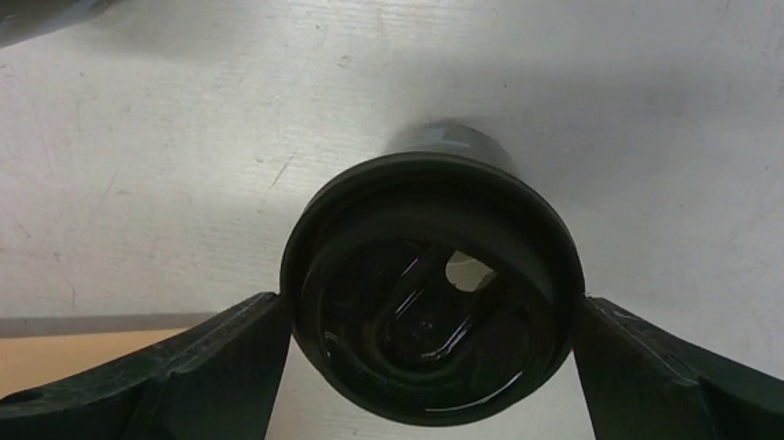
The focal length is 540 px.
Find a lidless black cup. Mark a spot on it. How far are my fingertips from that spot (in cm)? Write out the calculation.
Where the fingertips would meet: pixel (420, 278), depth ~ 14.9 cm
Lidless black cup: pixel (435, 286), depth ~ 14.4 cm
Forward = object depth - fingertip depth = 14.4 - 14.9 = -0.5 cm
Right of the fingertips ~ 0.4 cm
Down from the fingertips ~ 0.2 cm
Straight-line distance = sqrt(forward**2 + right**2 + down**2) = sqrt((-0.5)**2 + 0.4**2 + 0.2**2) = 0.7 cm
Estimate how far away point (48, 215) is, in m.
0.267
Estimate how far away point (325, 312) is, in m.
0.149
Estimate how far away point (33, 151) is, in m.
0.253
